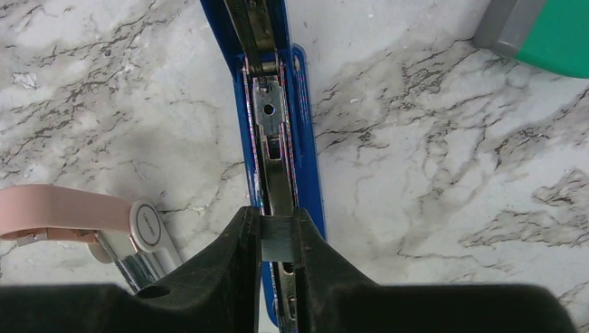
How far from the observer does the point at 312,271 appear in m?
0.09

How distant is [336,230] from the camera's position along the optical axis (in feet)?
0.66

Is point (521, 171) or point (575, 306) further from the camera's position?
point (575, 306)

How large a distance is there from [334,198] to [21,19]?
0.538 ft

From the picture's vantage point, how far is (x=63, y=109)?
184 millimetres

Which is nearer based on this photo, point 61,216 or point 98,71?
point 61,216

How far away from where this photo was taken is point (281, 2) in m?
0.11

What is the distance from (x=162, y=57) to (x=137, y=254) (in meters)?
0.09

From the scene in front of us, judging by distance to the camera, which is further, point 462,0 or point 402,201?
point 402,201

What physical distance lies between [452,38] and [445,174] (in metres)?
0.06

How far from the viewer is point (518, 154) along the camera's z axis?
0.605ft

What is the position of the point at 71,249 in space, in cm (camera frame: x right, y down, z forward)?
(-12.2, 4.5, 21.2)

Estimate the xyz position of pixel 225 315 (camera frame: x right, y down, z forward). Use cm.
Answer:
(-1.2, 2.6, 6.9)

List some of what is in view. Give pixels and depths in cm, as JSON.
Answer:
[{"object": "opened blue stapler", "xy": [304, 110], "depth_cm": 16.6}]

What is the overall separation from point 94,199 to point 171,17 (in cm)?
8.4

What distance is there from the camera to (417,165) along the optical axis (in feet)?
0.62

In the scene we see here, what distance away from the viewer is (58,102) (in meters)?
0.18

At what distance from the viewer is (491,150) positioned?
184mm
